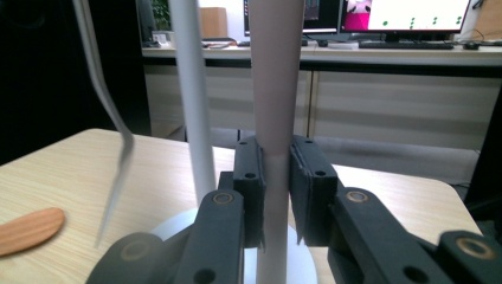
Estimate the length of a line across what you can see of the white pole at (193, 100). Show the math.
True size: about 1.7 cm
Endpoints: (182, 102), (206, 99)
Apparent size = sqrt((206 - 182)^2 + (102 - 99)^2) = 24 px
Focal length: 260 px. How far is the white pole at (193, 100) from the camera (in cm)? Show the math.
Depth = focal length * true size / apparent size = 260 * 1.7 / 24 = 18.4 cm
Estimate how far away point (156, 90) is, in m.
1.738
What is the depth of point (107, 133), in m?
0.640
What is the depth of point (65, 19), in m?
1.232
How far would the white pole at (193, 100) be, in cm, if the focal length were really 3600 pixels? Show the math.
Depth = focal length * true size / apparent size = 3600 * 1.7 / 24 = 255.0 cm
